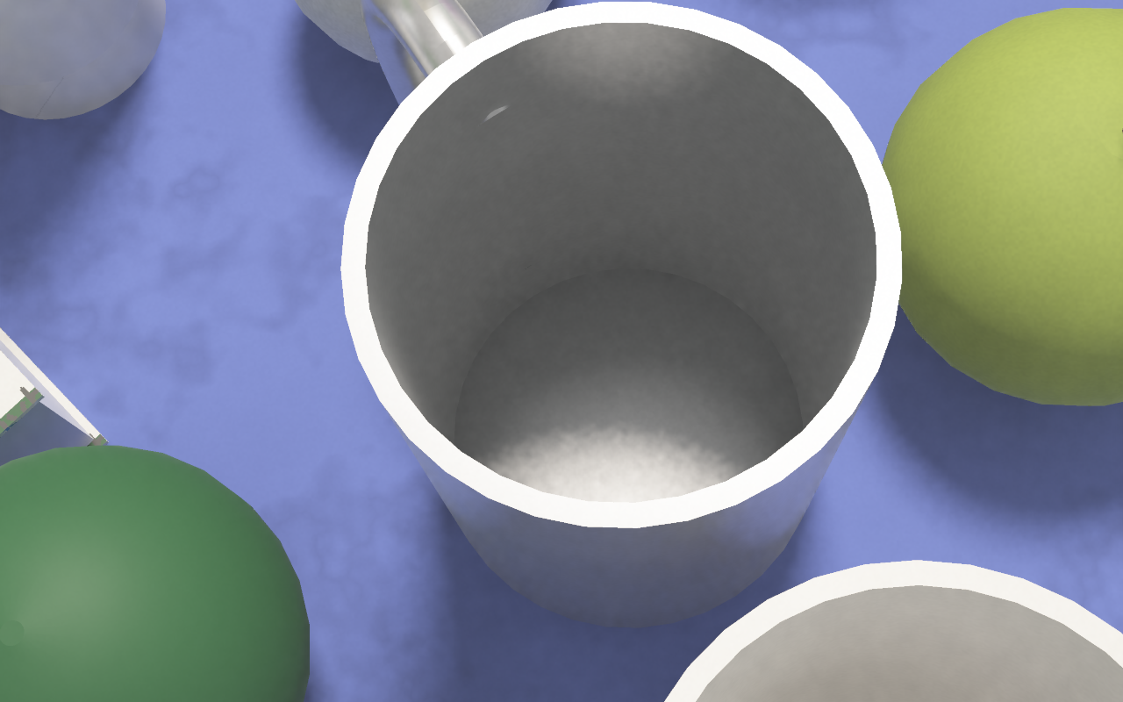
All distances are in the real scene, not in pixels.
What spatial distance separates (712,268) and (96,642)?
123 mm

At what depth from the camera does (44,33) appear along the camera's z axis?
0.917 feet

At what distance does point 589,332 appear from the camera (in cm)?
28.5

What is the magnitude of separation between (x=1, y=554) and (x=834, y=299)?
0.405 ft

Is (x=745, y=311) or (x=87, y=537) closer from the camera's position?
(x=87, y=537)

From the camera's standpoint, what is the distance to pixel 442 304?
248 millimetres

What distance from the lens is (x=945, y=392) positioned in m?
0.28

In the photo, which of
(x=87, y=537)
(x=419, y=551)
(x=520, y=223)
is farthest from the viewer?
(x=419, y=551)

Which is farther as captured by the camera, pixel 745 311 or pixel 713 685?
pixel 745 311

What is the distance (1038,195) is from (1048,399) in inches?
1.52

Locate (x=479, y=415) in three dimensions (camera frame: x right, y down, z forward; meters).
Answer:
(-0.015, 0.012, 0.282)

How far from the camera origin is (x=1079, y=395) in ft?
0.82

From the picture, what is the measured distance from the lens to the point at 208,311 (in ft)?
0.97

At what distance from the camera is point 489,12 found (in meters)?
0.27

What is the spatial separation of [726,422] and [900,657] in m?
0.07

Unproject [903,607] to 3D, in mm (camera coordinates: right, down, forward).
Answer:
(43, 32, 194)

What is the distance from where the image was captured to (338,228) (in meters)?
0.30

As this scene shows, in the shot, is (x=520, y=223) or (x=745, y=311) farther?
(x=745, y=311)

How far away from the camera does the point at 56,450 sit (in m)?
0.24

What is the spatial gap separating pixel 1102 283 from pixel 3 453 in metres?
0.18

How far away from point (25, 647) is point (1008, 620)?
12.9 cm

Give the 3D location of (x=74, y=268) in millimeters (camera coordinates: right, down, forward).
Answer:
(-94, -16, 299)

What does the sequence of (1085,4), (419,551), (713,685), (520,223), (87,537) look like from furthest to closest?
1. (1085,4)
2. (419,551)
3. (520,223)
4. (87,537)
5. (713,685)
